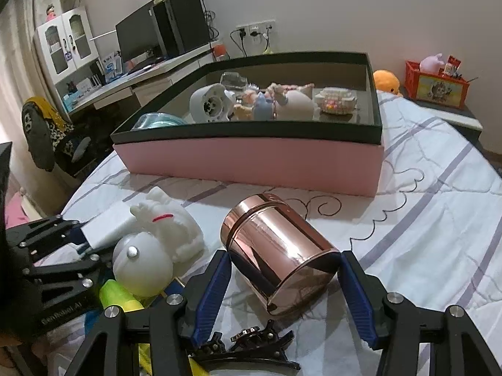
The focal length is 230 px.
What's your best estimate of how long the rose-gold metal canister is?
Approx. 2.4 in
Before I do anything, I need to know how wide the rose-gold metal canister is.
Approx. 1.6 in
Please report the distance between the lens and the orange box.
Approx. 32.1 in
